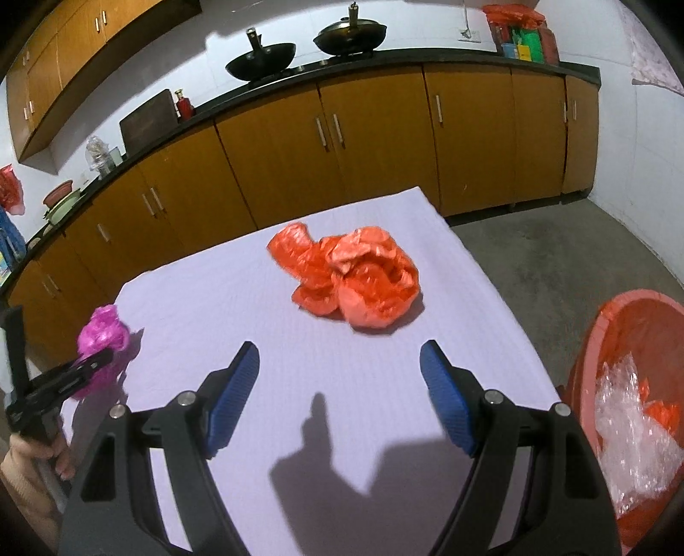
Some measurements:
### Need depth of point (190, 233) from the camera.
About 38.5 inches.

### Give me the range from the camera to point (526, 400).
About 4.6 inches.

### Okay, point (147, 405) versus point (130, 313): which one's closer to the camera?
Point (147, 405).

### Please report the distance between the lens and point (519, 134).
About 31.7 inches.

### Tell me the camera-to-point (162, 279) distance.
About 14.4 inches.

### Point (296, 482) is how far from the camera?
About 4.9 inches.

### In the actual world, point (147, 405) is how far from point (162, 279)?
About 9.6 inches.

